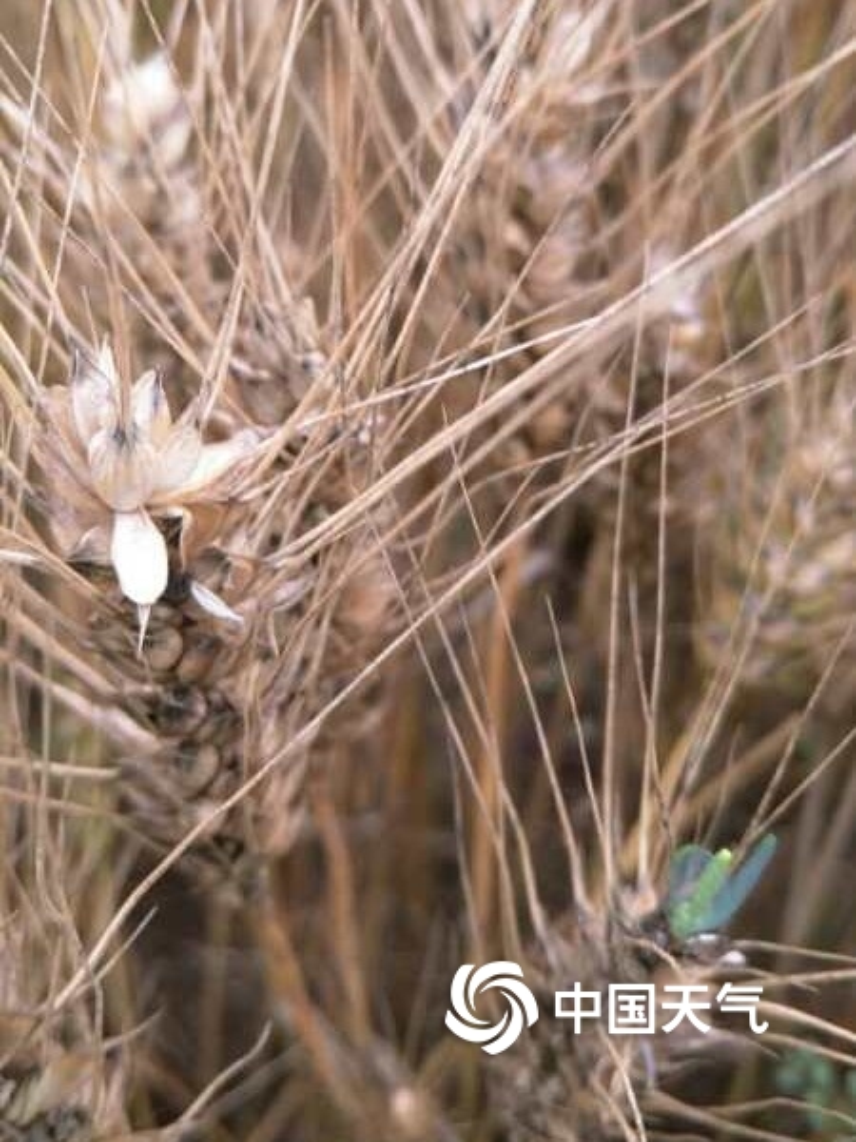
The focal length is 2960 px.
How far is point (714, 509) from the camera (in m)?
0.333
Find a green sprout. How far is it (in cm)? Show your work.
Position in the image: (712, 886)
Edge pixels: (668, 920), (775, 838)
Apparent size = sqrt((775 - 668)**2 + (920 - 838)**2) = 135 px
Real size ~ 1.2 cm
Distance = focal length * real size / apparent size = 2960 * 1.2 / 135 = 26.3 cm
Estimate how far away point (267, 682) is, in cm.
26.9
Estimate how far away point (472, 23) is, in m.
0.300
